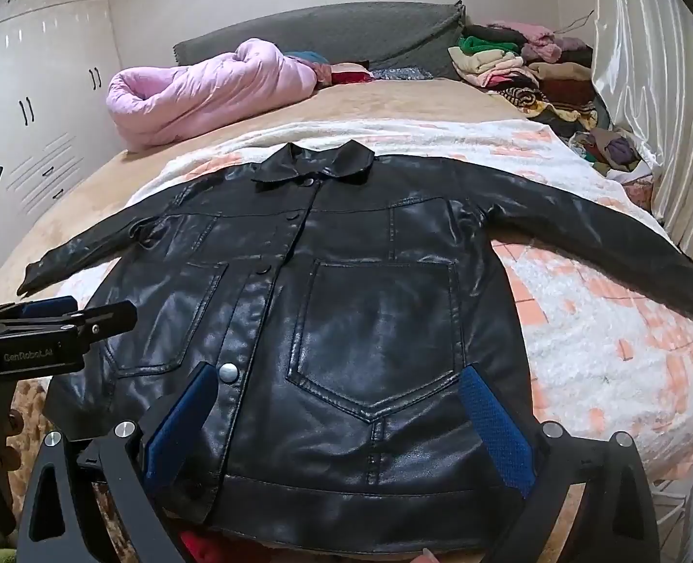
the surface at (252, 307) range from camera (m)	0.25
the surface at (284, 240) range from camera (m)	0.33
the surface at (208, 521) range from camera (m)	0.13
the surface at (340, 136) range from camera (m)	0.61
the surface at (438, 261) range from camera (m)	0.28
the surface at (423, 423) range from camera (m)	0.17
